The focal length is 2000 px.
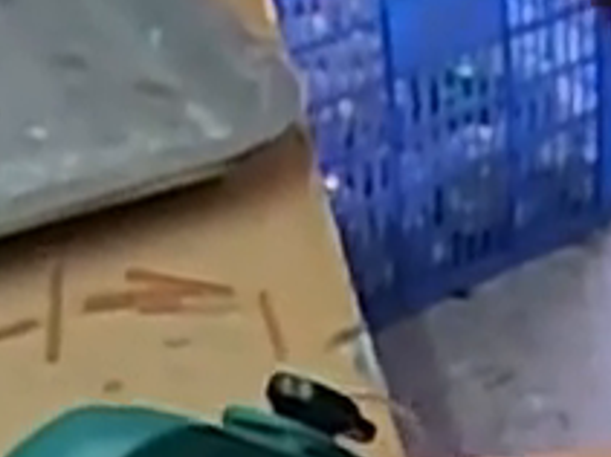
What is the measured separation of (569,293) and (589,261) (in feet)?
0.151

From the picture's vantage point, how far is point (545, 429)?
186.8cm

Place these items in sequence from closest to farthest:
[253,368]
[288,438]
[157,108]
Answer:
[288,438]
[253,368]
[157,108]

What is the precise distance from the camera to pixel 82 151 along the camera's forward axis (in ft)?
1.960

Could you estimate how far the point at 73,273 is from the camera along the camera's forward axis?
534mm

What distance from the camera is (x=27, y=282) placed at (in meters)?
0.531

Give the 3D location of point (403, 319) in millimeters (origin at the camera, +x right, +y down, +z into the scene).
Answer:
(96, 89, 1959)

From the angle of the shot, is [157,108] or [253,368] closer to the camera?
[253,368]

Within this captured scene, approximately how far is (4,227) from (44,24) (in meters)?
0.150

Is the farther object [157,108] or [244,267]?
[157,108]

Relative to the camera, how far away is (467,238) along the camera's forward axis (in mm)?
2066

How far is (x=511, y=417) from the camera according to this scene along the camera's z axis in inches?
74.32

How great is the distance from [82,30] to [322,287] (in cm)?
18.2

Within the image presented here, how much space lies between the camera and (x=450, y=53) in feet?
6.483

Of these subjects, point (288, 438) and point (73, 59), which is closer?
point (288, 438)

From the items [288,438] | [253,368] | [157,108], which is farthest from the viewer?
[157,108]

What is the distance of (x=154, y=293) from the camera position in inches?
20.76

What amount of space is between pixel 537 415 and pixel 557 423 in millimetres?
21

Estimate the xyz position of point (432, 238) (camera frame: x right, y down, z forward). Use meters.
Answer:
(0.129, 0.010, 2.018)

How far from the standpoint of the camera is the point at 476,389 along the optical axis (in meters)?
1.922

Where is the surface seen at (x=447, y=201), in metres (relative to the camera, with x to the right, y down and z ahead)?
(0.146, -0.028, 2.055)

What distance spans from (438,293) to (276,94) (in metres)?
1.432

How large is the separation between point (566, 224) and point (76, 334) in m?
1.613
